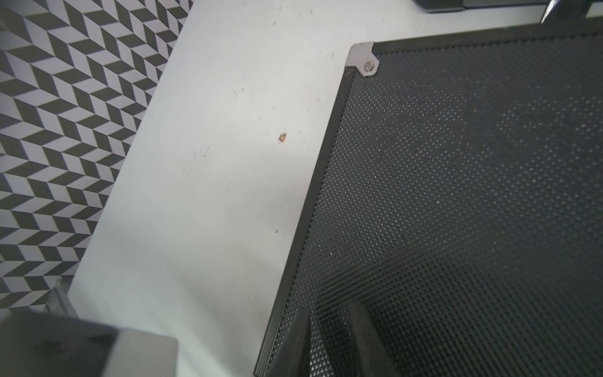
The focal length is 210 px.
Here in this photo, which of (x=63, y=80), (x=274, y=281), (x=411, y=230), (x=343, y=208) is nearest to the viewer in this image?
(x=411, y=230)

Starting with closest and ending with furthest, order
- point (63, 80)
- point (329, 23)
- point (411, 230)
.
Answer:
point (411, 230)
point (329, 23)
point (63, 80)

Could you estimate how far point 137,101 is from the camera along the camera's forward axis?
43.1cm

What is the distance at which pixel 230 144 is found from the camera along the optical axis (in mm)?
238

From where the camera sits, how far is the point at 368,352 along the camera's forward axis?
0.07m

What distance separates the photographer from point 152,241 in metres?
0.27

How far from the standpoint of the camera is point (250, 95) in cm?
24.4

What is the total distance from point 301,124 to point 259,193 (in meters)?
0.07

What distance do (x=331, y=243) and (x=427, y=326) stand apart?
54 mm

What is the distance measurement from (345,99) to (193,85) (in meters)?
0.29

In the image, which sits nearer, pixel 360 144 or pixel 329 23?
pixel 360 144

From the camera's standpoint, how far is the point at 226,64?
292 mm

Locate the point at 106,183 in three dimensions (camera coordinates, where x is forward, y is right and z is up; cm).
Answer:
(42.6, -40.1, 1.6)

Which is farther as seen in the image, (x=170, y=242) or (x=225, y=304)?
(x=170, y=242)

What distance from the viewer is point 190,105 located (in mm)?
313

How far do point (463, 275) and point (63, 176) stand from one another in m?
0.58

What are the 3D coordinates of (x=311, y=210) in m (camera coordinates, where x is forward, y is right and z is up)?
(0.132, 0.004, -0.011)

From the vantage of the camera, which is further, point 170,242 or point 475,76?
point 170,242

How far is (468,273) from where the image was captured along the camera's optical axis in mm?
83

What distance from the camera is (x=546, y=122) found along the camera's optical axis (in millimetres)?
86

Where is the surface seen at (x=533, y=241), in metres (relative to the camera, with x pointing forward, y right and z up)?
(0.078, 0.085, -0.017)

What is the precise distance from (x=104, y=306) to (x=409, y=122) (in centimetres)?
40.4

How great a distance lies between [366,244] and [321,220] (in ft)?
0.10
